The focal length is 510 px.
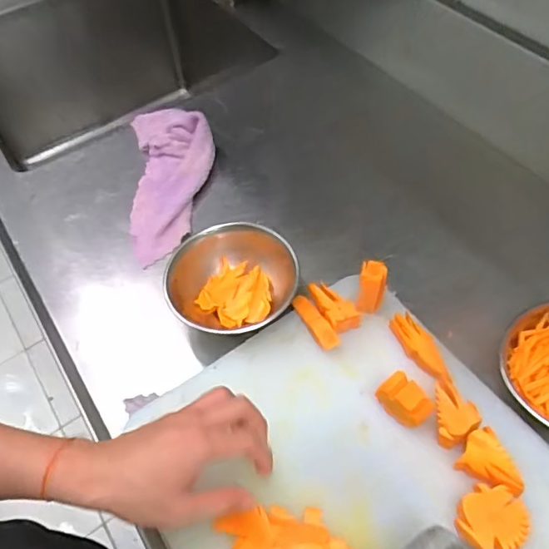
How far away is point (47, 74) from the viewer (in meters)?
1.239

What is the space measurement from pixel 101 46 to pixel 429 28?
2.633 feet

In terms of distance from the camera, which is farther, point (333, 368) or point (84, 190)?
point (84, 190)

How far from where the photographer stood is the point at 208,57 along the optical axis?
1258 mm

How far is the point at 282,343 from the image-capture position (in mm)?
586

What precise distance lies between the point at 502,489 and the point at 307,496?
0.178 metres

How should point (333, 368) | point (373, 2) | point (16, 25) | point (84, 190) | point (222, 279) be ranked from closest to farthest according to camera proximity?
1. point (333, 368)
2. point (222, 279)
3. point (84, 190)
4. point (373, 2)
5. point (16, 25)

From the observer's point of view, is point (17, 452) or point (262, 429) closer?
point (17, 452)

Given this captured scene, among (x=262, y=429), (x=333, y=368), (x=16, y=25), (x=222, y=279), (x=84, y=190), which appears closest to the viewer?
(x=262, y=429)

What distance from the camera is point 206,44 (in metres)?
1.194

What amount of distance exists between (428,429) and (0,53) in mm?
1232

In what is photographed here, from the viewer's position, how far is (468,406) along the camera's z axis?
496mm

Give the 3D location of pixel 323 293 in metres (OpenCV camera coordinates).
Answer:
(0.055, 0.021, 0.583)

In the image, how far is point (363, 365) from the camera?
564mm

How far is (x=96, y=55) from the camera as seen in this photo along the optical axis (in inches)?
49.53

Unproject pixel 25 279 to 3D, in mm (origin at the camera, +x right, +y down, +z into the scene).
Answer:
(-332, 6, 686)

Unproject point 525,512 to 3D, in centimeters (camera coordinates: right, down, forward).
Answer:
(21.7, 20.6, 44.5)

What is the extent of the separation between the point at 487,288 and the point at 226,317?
325 millimetres

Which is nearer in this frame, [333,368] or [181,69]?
[333,368]

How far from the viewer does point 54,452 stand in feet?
1.282

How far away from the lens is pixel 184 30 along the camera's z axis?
115.5cm

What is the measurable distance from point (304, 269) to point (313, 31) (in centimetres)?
63.0

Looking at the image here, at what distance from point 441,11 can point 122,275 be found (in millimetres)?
597
